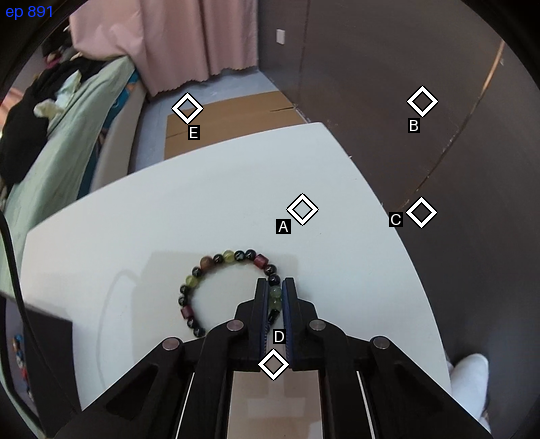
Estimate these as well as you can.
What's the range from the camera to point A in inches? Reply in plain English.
Maybe 5.9 in.
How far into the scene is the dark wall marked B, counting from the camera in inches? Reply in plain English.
About 12.2 in.
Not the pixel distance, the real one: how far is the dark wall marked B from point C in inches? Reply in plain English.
Roughly 11.1 in.
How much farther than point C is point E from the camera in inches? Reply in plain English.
Around 20.6 in, I think.
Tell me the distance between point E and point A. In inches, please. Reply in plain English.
Estimated: 46.6 in.
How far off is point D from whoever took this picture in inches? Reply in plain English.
4.2 in from the camera.
